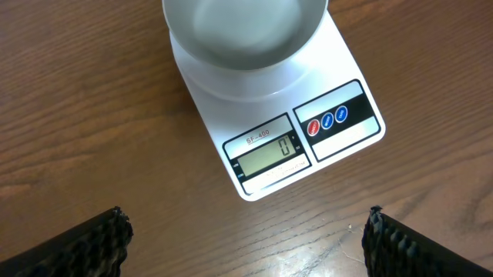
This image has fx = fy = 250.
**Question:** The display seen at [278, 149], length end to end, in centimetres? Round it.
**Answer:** 5 centimetres.

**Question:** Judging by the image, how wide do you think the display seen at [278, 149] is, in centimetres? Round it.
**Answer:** 2 centimetres.

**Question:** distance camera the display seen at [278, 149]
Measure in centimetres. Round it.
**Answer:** 23 centimetres.

